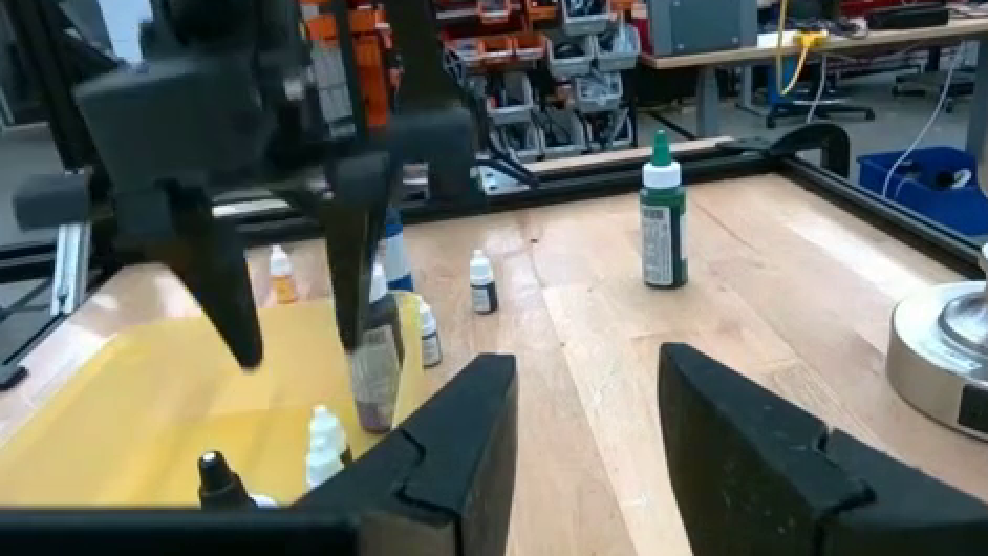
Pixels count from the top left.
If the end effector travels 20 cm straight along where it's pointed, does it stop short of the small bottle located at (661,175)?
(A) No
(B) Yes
B
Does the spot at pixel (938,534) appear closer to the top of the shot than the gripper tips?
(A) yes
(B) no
B
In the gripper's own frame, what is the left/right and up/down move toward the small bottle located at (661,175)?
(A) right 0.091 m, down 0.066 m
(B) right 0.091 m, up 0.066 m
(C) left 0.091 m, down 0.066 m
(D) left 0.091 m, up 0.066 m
A
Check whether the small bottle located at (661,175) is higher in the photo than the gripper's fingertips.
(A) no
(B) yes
B
